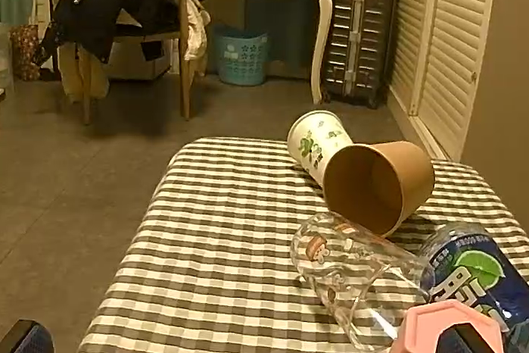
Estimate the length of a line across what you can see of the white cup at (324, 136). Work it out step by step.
Real size ≈ 6.6 cm
Edges: (298, 163), (340, 121)
Apparent size = √((340 - 298)² + (163 - 121)²) = 59 px
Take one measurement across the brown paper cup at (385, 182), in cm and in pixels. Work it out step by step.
Real size ≈ 9.4 cm
Edges: (333, 156), (422, 202)
Apparent size = √((422 - 333)² + (202 - 156)²) = 100 px
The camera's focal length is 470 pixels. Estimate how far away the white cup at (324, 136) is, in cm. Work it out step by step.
Distance = focal length · real size / apparent size = 470 · 6.6 / 59 = 52.6 cm
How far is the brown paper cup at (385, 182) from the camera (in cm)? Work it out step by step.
Distance = focal length · real size / apparent size = 470 · 9.4 / 100 = 44.2 cm
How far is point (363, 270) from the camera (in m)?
0.373
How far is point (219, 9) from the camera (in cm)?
264.2
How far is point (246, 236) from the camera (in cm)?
41.5
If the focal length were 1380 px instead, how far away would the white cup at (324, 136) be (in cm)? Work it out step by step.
Distance = focal length · real size / apparent size = 1380 · 6.6 / 59 = 154.4 cm
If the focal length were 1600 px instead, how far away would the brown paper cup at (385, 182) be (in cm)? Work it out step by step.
Distance = focal length · real size / apparent size = 1600 · 9.4 / 100 = 150.4 cm
